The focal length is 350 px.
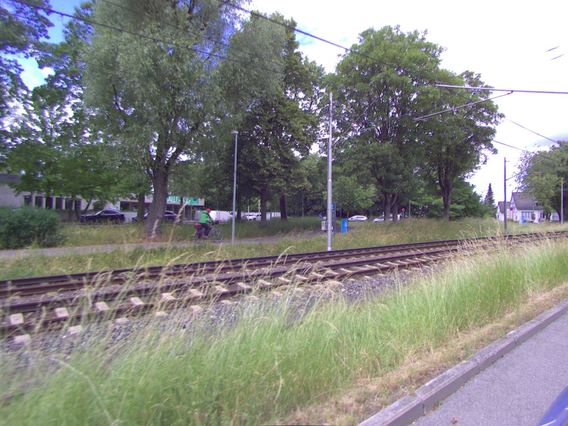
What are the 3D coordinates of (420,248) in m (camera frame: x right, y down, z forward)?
(7.09, 1.76, 18.06)

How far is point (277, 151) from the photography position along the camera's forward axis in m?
25.2

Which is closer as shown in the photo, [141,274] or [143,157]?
[141,274]

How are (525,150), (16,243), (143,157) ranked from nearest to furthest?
(16,243)
(143,157)
(525,150)

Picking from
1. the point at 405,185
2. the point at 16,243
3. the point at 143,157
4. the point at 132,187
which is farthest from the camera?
the point at 405,185

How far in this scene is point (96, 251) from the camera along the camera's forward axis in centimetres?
1431

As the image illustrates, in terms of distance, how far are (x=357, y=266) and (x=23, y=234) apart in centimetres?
1466

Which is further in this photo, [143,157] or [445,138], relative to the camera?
[445,138]

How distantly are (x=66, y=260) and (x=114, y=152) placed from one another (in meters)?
6.89

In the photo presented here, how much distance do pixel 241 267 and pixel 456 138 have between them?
1103 inches

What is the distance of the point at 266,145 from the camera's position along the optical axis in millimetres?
26102

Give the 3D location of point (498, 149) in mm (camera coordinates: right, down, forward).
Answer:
(22208, -6311, 35586)

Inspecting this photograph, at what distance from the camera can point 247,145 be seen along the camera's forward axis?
82.8ft

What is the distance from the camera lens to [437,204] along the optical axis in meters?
58.8

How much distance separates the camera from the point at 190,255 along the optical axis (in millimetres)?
16514

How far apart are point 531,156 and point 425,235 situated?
32.2m

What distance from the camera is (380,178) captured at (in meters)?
29.2

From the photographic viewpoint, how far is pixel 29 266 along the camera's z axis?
12.7m

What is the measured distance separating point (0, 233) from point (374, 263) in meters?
16.2

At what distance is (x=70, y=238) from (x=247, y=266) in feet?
36.3

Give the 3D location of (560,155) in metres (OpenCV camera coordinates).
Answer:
(39.19, -7.85, 48.43)

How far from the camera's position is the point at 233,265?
1276 centimetres
